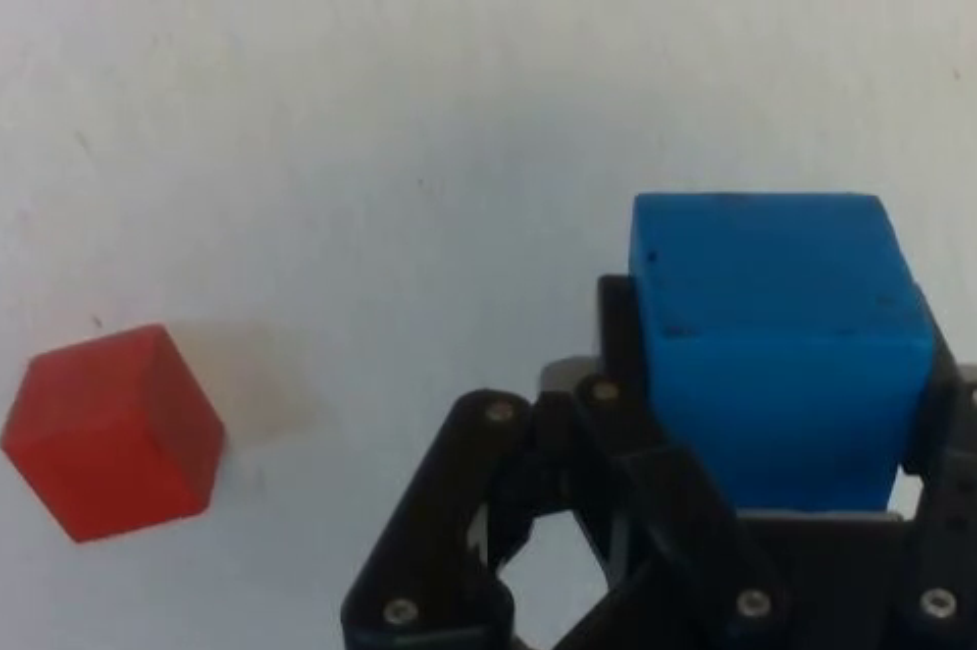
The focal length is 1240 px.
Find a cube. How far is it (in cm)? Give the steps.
Position in the image: (113, 432)
Opposite edges: (13, 461), (212, 409)
Size in the image = √((212 - 13)² + (461 - 409)²) = 206 px
Physical size ≈ 7.2 cm
Distance = focal length · physical size / size in the image = 1240 · 7.2 / 206 = 43.3 cm
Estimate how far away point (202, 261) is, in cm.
42.3
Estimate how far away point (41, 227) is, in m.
0.409
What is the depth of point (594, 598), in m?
0.554
